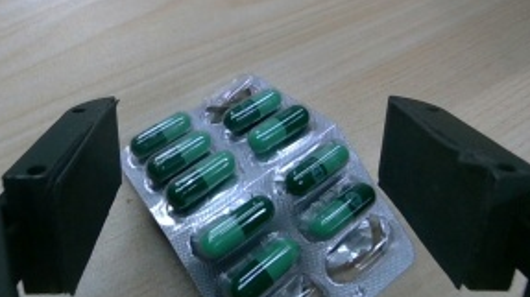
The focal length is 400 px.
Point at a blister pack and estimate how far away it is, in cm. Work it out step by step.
Pixel: (244, 170)
Edges: (184, 263), (356, 155)
Apparent span = √((356 - 184)² + (263 - 155)²) = 203 px
Real span ≈ 5.5 cm
Depth = focal length · real span / apparent span = 400 · 5.5 / 203 = 10.8 cm
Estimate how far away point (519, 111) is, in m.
0.142
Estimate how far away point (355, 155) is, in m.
0.112
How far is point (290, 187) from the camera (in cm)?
10.8
